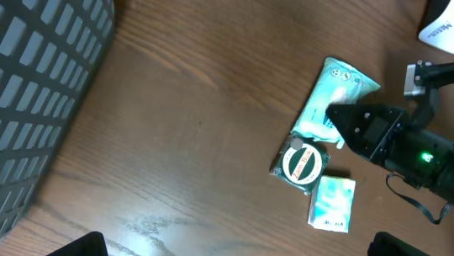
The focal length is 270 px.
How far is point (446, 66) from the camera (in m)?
0.296
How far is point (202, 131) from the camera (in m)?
0.387
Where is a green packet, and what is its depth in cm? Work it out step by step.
Pixel: (329, 213)
Opposite edges: (327, 230), (335, 177)
Span in the image = √((335 - 327)² + (230 - 177)²) = 54 px
Physical span ≈ 7.3 cm
Distance from the camera = focal length · physical span / span in the image = 270 · 7.3 / 54 = 36.5 cm
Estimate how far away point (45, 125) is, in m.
0.284
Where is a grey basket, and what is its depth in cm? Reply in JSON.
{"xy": [38, 41], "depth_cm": 21.3}
